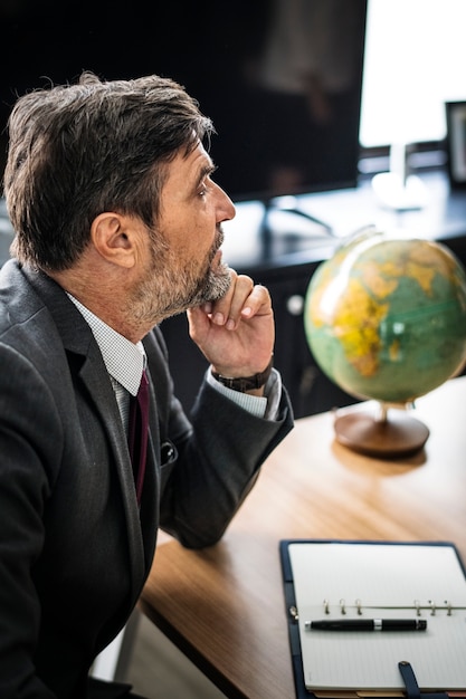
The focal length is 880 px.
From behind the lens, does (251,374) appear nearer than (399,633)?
No

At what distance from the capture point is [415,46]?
10.0ft

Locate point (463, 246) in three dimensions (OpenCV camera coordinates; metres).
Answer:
(0.73, -0.33, 2.81)

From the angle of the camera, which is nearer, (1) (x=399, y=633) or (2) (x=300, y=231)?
(1) (x=399, y=633)

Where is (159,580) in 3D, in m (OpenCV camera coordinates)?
(-0.11, 0.33, 1.27)

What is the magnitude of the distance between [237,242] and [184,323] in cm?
43

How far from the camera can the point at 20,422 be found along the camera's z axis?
972 mm

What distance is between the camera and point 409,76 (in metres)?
3.04

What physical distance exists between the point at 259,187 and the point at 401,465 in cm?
127

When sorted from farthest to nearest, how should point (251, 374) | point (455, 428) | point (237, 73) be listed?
1. point (237, 73)
2. point (455, 428)
3. point (251, 374)

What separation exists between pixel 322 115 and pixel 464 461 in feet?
4.74

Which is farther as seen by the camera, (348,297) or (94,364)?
(348,297)

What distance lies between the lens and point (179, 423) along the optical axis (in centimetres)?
146

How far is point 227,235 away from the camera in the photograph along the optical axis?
2680 mm

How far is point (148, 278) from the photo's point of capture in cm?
119

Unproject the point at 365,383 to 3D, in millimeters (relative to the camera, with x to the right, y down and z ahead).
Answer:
(227, 58, 1510)

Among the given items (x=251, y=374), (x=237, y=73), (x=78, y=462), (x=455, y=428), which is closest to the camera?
(x=78, y=462)

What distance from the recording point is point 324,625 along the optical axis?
1146 millimetres

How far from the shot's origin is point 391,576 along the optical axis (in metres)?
1.25

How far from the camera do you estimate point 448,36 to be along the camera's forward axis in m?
3.25

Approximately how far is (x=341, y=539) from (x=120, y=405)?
1.31 feet

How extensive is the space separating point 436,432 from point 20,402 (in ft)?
3.01

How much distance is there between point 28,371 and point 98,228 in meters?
0.22
